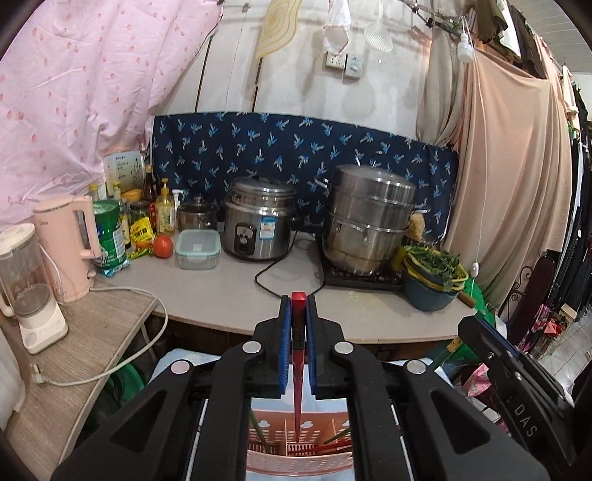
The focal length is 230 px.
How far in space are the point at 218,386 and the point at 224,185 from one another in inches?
40.22

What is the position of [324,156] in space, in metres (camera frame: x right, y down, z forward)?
(0.117, -0.347, 0.920)

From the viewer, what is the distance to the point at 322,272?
79.8 cm

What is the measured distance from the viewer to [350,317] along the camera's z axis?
0.60 meters

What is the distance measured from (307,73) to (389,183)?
2.305 feet

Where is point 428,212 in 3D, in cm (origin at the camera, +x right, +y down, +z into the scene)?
(59.1, -12.7, 92.0)

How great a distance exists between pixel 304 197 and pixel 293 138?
0.867ft

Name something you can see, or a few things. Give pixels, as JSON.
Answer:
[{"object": "wood-grain side shelf", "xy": [70, 355]}]

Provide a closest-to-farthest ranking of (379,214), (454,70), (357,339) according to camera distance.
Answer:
1. (357,339)
2. (379,214)
3. (454,70)

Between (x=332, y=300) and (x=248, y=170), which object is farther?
(x=248, y=170)

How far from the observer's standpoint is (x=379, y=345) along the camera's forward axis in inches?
21.81

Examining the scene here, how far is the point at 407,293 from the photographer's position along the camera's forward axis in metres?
0.69

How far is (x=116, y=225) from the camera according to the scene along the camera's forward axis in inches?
20.93

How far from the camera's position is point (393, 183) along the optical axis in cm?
59.7

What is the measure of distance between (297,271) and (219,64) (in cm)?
101.5

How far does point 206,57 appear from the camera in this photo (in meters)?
0.81

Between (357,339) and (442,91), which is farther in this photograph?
(442,91)

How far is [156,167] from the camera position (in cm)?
92.5
